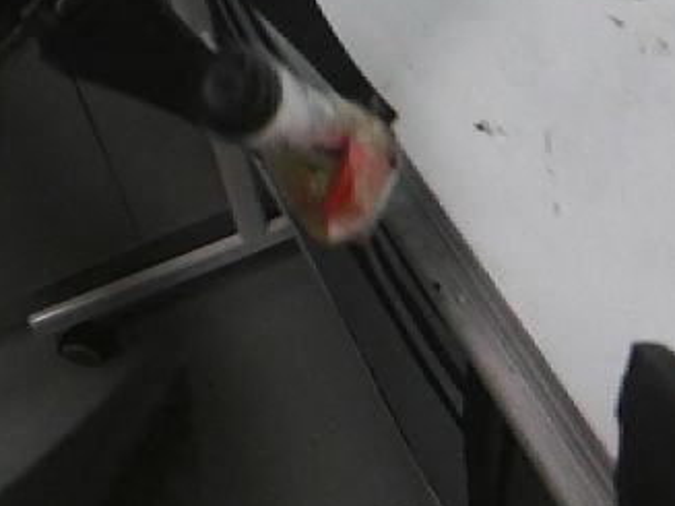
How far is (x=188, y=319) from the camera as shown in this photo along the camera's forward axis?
132.7 cm

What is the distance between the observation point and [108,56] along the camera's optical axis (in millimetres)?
227

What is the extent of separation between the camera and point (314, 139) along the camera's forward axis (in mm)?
199

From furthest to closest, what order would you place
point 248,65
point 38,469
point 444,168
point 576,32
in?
point 444,168 → point 576,32 → point 248,65 → point 38,469

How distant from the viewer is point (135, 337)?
1.36 metres

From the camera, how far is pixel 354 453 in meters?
1.15

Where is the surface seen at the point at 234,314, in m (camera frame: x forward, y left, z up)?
(1.294, 0.128, -0.076)

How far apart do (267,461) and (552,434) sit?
0.95 meters

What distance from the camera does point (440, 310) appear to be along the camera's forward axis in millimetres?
319

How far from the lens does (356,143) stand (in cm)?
20.8

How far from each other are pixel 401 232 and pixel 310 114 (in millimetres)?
143

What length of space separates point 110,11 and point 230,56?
0.05 metres

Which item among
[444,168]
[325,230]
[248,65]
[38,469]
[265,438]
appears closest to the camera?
[38,469]

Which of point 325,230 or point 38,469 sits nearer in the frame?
point 38,469

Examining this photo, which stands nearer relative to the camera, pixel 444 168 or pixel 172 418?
pixel 172 418

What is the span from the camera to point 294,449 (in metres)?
1.19

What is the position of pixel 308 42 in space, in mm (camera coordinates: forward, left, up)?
(235, 7, 49)

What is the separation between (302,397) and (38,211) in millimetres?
384

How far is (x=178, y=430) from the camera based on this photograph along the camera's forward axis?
105 millimetres

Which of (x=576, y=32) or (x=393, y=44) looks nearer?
(x=576, y=32)

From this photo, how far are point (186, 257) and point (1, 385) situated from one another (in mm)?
303

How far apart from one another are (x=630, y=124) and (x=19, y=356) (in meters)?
1.23

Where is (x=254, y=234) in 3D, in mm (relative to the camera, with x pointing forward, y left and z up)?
(1294, 104, 24)
